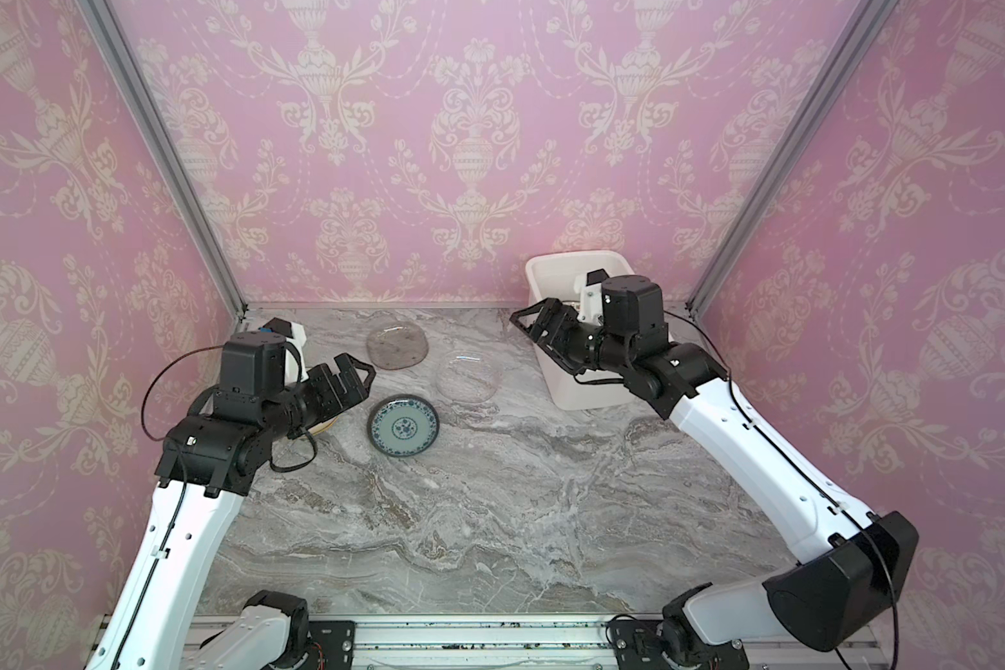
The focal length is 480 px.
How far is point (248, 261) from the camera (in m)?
1.169
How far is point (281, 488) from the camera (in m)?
0.928
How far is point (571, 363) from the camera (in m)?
0.690
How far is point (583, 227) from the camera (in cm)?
109.2
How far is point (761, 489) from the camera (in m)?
0.467
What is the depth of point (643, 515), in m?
0.892
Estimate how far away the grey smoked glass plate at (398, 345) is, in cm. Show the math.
Edge pixels: (366, 345), (430, 345)
Physical span: about 15.4 cm
Apparent span = 430 - 366 = 64 px
Depth = focal length * physical span / apparent span = 480 * 15.4 / 64 = 115.5 cm
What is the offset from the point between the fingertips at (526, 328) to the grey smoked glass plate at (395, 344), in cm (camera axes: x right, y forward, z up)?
-24.9, 39.4, -2.1
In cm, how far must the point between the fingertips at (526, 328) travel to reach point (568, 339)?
10.8
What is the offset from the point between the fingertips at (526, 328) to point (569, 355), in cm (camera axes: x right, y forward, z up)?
4.4, -9.0, -4.2
